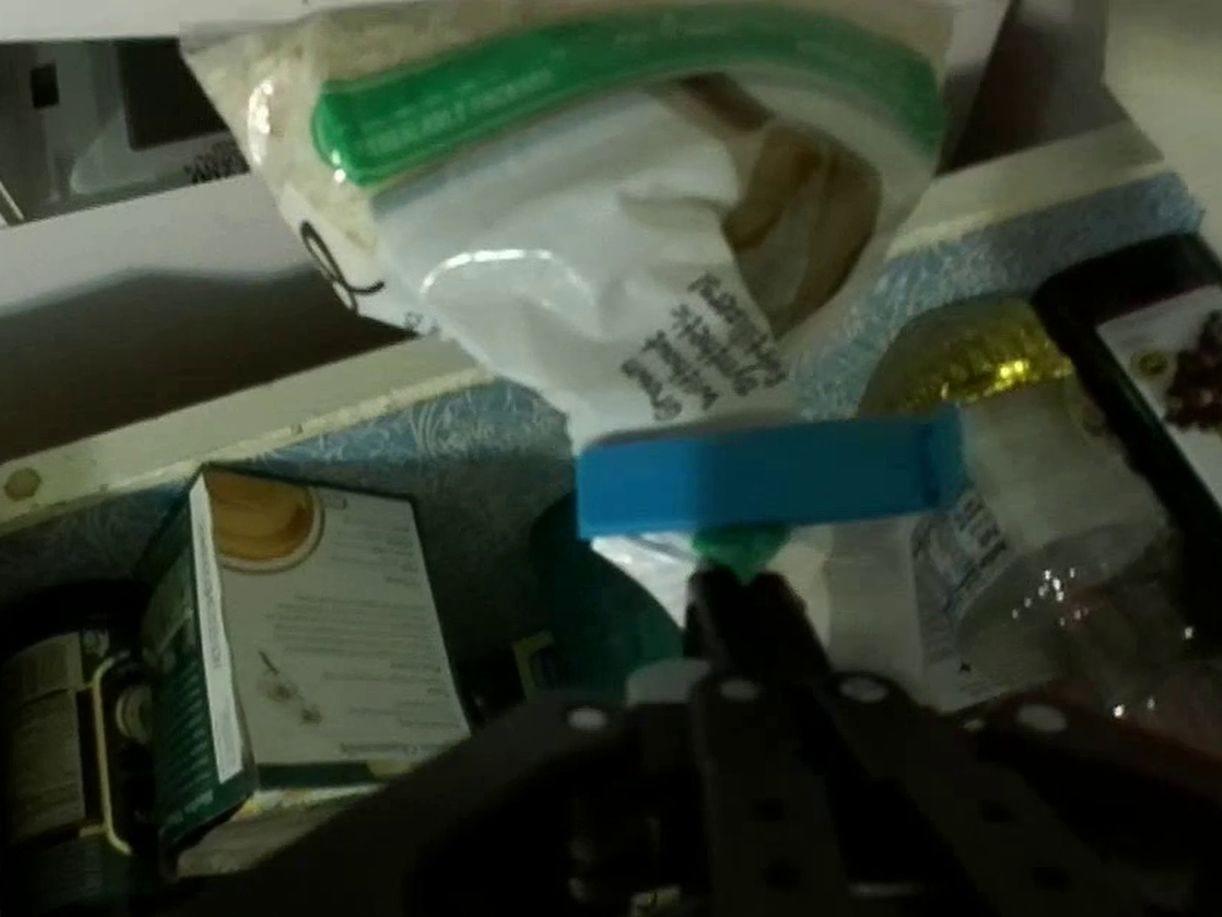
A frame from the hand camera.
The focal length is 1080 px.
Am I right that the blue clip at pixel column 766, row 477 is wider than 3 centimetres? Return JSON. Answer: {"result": false}
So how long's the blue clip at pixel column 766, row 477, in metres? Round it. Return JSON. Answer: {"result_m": 0.05}
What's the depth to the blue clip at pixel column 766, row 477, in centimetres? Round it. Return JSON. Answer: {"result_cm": 15}
